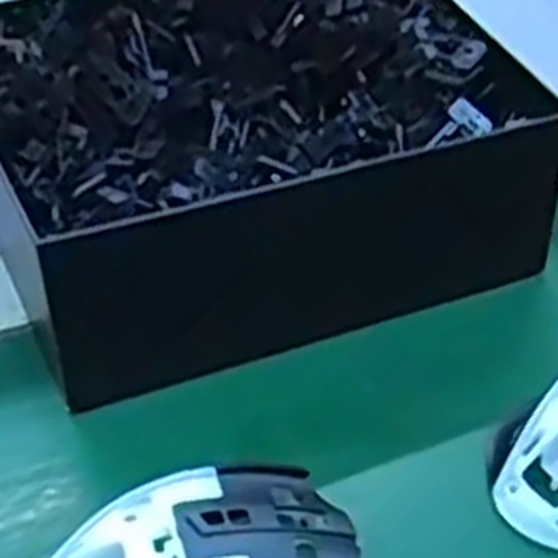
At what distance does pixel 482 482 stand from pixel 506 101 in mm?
179

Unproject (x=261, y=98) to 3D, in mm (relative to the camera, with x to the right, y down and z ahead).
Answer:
(-7, -81, 548)

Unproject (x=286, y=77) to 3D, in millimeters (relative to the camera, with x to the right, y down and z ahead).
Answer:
(5, -94, 575)

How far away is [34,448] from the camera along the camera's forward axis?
47.5 centimetres

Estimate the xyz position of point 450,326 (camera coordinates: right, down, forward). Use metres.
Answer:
(0.079, 0.022, 0.542)

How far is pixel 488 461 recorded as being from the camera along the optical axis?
18.15 inches

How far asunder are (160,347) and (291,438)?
0.066 metres

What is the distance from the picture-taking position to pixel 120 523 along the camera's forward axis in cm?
40.9

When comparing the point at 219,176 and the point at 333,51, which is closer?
the point at 219,176

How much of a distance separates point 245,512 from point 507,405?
16.9 centimetres

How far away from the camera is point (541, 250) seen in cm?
55.1

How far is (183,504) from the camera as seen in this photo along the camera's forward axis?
0.410 m

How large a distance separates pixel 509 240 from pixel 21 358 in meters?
0.223

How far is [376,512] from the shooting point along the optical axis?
0.441 m

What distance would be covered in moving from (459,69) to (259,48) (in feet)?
0.327

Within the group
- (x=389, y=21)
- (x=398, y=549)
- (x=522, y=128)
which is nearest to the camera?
(x=398, y=549)

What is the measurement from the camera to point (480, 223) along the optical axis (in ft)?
1.731

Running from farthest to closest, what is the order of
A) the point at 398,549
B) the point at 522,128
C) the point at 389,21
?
the point at 389,21, the point at 522,128, the point at 398,549

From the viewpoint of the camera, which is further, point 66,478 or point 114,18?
point 114,18

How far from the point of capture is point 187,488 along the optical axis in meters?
0.416

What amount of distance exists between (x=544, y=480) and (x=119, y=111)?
0.250m

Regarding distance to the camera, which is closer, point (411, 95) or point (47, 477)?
point (47, 477)

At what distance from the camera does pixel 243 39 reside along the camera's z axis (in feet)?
1.900
